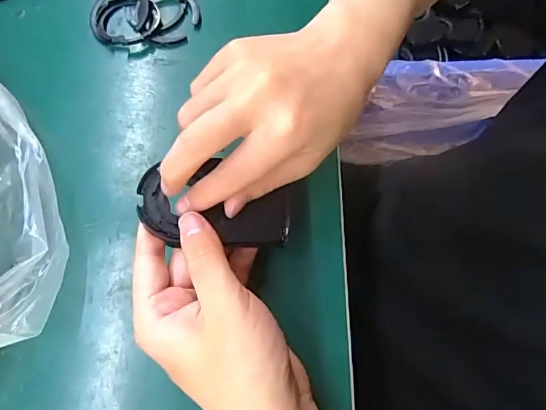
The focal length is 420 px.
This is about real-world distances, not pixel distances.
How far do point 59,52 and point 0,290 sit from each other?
7.38 inches

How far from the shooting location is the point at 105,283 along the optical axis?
0.278 metres

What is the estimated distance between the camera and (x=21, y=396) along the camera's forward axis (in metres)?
0.259

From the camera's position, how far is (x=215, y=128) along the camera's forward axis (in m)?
0.207

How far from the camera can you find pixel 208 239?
225mm

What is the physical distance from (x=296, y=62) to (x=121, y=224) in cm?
16.1

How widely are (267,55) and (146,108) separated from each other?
0.417 feet

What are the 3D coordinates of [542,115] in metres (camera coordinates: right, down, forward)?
(0.162, -0.056, 0.277)

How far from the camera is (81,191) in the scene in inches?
11.35

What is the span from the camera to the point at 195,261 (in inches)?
8.47

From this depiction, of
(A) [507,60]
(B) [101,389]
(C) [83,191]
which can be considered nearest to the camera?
(B) [101,389]

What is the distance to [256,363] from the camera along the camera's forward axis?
0.198m

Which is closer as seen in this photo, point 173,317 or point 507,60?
point 173,317

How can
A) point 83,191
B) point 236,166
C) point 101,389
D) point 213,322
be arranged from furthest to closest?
1. point 83,191
2. point 101,389
3. point 236,166
4. point 213,322

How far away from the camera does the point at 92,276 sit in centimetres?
27.9

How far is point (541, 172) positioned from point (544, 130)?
3.0cm

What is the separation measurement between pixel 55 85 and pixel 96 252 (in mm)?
135

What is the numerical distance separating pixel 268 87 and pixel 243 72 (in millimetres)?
21

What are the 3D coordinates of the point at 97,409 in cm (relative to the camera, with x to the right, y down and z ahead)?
(-10.9, 12.6, 26.0)

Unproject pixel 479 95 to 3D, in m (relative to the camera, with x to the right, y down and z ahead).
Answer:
(0.327, -0.178, 0.716)

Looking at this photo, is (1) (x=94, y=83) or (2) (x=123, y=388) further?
(1) (x=94, y=83)

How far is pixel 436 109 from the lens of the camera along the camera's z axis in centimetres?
75.0

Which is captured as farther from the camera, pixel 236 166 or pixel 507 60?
pixel 507 60
